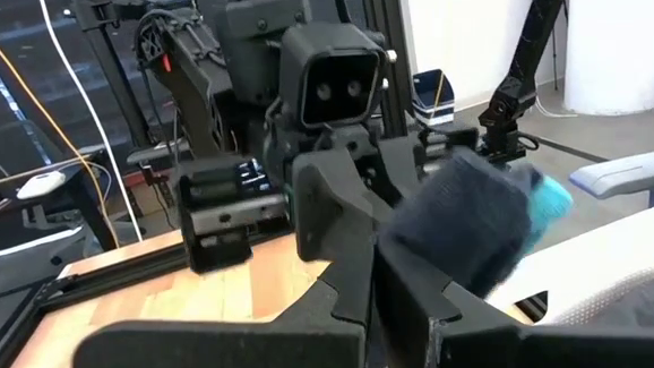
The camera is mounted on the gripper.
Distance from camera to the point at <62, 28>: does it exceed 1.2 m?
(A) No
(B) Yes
B
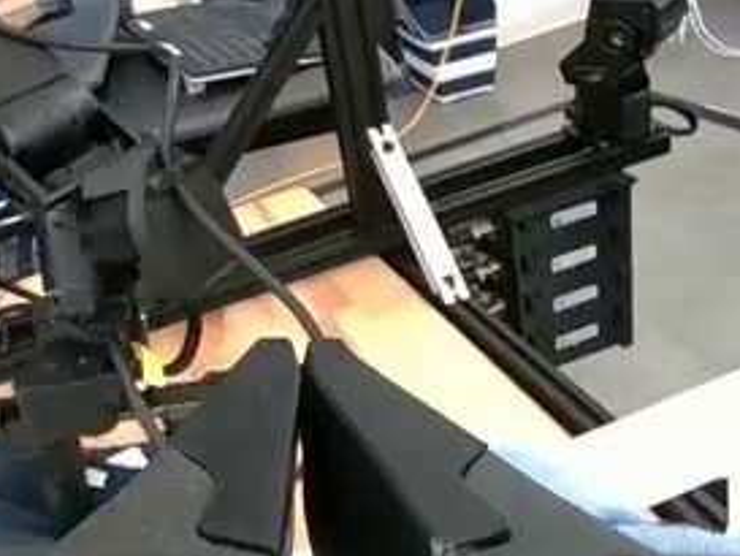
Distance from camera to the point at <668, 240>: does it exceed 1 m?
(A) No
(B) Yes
B
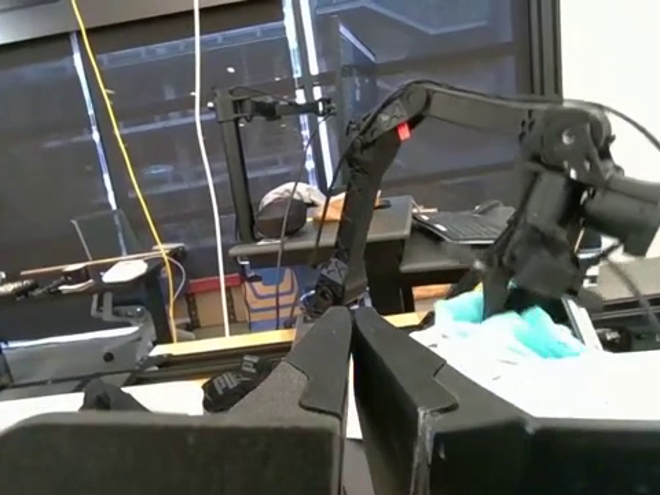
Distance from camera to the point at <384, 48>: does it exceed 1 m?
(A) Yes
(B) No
A
